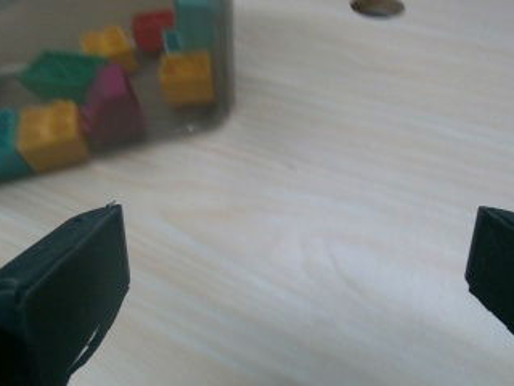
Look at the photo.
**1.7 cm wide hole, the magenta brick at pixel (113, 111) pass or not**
no

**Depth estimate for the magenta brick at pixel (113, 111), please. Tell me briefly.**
Maybe 19.0 cm.

